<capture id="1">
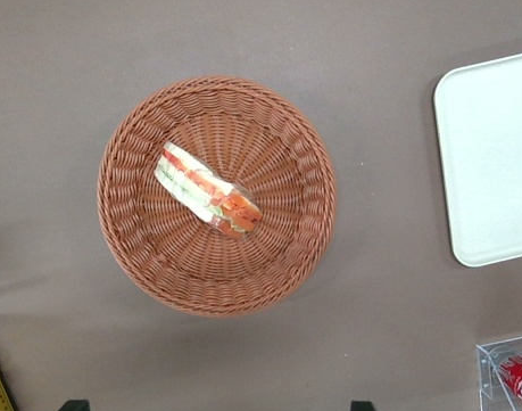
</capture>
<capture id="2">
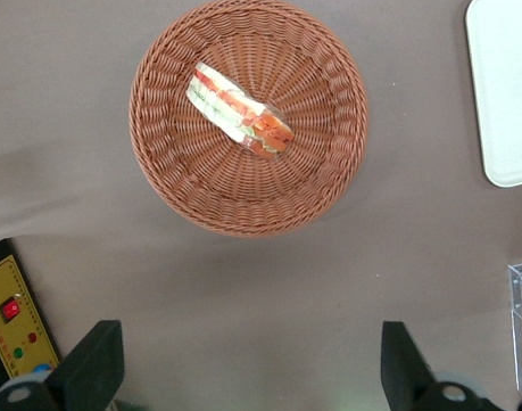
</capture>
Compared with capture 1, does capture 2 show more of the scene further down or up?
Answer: Down.
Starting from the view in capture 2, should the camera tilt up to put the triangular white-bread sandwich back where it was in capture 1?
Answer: Yes.
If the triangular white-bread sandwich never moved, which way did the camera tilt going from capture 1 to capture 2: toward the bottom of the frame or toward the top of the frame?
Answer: Toward the bottom of the frame.
